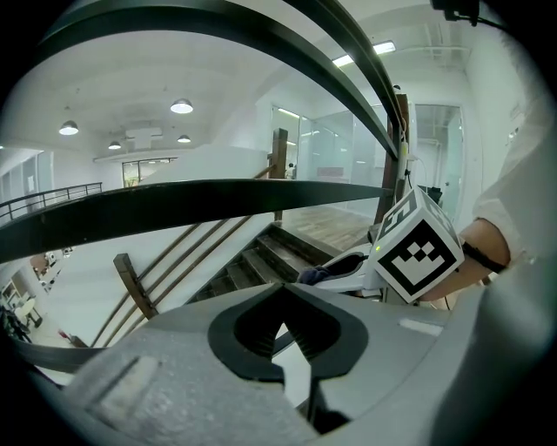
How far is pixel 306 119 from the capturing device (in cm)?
301.7

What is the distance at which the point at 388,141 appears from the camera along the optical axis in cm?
31.8

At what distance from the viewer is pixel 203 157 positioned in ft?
3.914

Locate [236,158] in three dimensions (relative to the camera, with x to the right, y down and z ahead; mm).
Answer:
(-515, -710, 1402)

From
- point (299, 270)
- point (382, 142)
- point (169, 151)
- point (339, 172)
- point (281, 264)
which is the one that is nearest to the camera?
point (382, 142)

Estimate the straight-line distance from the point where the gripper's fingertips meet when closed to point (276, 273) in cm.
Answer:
125.3

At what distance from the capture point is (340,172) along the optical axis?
2820 millimetres

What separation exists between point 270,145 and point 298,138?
0.930 m

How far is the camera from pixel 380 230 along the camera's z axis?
0.443 feet

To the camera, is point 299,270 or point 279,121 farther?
point 279,121

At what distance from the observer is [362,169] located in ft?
7.842

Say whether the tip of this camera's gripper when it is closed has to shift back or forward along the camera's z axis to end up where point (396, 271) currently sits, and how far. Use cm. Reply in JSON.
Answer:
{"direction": "back", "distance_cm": 1.9}

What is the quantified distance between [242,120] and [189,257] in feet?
10.432

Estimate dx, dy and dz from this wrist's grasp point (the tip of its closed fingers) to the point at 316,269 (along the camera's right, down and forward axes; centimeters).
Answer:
(5.0, 2.8, 9.3)

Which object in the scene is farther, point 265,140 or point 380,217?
point 265,140

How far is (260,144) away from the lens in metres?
2.444

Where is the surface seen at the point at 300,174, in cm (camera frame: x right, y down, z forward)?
(52.9, -119.8, 339.6)

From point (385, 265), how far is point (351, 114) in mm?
3528

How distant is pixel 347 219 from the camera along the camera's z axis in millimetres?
2177

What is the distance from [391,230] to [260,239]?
1.585 meters

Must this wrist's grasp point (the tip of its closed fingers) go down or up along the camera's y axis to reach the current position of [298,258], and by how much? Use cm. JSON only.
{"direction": "down", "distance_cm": 33.9}

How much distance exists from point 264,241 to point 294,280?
2.005 ft

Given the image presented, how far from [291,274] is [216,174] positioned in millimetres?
1308

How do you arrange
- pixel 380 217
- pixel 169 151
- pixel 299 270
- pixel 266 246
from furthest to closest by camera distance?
pixel 169 151 > pixel 266 246 > pixel 299 270 > pixel 380 217

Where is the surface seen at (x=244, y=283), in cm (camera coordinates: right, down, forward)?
(-37.9, 67.8, 128.7)

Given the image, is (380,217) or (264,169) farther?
(264,169)

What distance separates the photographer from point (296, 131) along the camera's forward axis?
2.982 meters
